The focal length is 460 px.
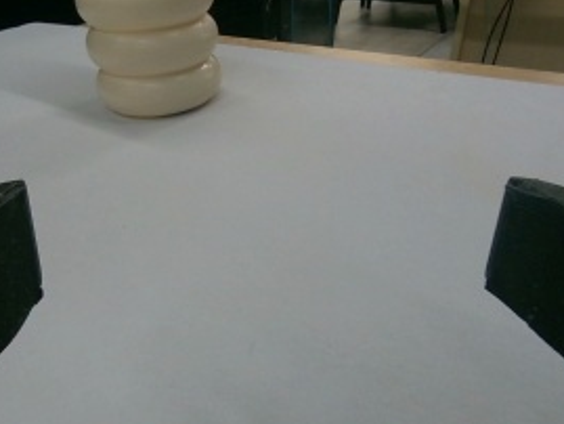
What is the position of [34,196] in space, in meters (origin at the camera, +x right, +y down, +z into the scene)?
(-0.147, -0.009, 0.255)

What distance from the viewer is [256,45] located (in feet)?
1.92

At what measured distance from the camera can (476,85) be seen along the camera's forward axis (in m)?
0.39

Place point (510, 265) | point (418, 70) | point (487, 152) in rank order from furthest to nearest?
point (418, 70) → point (487, 152) → point (510, 265)

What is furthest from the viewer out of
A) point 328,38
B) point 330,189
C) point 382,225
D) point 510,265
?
point 328,38

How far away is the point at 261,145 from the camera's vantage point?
30.4 cm

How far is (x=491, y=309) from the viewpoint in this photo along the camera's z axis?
188 millimetres

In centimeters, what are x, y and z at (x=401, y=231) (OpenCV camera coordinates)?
(5.7, 1.0, 22.9)

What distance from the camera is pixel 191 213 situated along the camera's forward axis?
9.51 inches

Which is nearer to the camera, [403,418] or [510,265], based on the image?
[510,265]

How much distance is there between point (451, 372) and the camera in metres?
0.16

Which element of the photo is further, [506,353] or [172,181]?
[172,181]

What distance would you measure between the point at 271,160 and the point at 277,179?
0.078 ft

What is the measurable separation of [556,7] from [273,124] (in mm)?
1297

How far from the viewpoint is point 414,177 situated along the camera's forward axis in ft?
0.88

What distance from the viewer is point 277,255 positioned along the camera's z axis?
0.699ft

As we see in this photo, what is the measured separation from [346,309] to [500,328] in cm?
5.6

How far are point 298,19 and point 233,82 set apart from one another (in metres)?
1.45

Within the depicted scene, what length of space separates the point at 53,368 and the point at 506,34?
1529 millimetres

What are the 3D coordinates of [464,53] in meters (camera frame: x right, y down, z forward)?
(0.557, -0.489, 1.462)

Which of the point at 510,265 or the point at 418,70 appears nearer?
the point at 510,265

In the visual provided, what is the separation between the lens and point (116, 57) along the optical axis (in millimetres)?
314

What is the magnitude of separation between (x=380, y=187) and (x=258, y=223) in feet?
0.24
